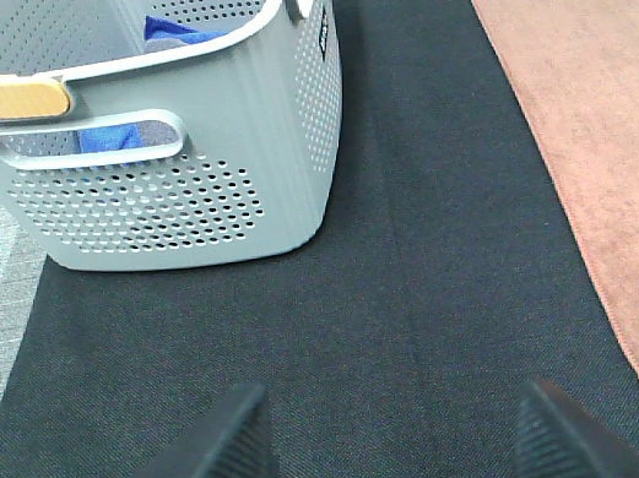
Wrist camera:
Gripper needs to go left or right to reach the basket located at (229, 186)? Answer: left
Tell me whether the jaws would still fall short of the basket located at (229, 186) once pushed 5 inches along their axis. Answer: yep
